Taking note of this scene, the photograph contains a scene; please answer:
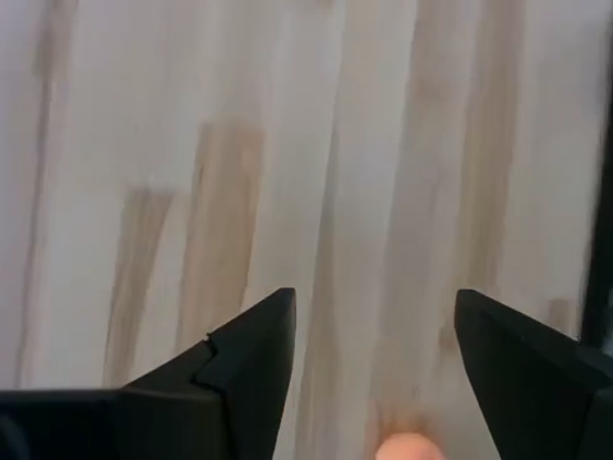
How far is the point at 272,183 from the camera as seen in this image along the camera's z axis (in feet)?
0.95

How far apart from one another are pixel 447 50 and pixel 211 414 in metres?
0.30

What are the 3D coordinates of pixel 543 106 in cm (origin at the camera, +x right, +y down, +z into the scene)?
(17.4, -9.1, 29.0)

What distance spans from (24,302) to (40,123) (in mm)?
120

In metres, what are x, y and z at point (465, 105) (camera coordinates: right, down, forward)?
(0.115, -0.090, 0.290)

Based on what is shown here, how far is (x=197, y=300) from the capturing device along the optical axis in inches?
11.41

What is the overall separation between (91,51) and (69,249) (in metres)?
0.13

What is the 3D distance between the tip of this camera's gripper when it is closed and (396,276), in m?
0.19

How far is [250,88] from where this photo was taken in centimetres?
29.0

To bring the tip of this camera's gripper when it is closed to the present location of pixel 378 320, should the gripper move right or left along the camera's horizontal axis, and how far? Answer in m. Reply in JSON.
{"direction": "right", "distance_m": 0.033}

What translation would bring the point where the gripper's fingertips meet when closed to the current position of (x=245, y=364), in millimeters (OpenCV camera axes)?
(-29, 1, -41)

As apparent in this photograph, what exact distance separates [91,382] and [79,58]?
0.719 ft

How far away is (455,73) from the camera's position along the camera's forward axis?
290 millimetres

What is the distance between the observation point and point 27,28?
28.9 centimetres

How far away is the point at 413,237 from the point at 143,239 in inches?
7.33

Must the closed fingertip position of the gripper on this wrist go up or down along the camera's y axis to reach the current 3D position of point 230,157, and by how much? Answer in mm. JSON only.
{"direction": "up", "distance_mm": 70}

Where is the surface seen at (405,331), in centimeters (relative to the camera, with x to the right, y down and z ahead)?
(7.1, 7.3, 29.0)

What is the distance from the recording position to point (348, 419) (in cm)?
29.0

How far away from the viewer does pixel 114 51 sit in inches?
11.38

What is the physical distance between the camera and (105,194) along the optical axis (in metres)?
0.29

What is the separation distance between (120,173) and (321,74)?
0.15m

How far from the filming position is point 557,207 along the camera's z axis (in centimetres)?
29.0
